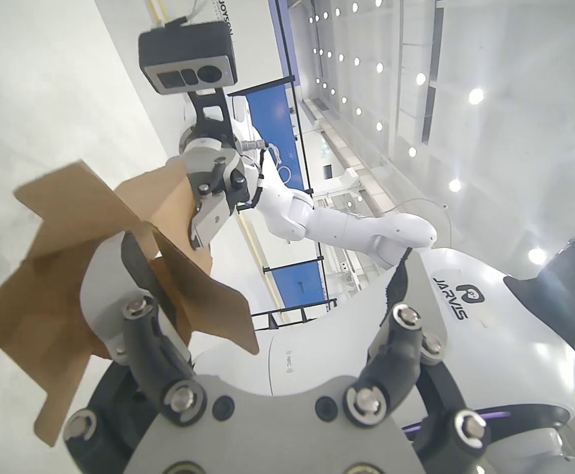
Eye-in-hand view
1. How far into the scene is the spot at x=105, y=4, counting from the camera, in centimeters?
151.5 cm.
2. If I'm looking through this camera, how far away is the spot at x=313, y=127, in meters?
Approximately 6.971 m.
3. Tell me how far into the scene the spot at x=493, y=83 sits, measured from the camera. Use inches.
It's 131.7 in away.
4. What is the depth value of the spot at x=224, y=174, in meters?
It's 0.206 m away.
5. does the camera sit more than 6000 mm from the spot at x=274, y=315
Nope
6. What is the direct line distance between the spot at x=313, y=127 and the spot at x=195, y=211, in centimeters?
Close to 753.1 cm.
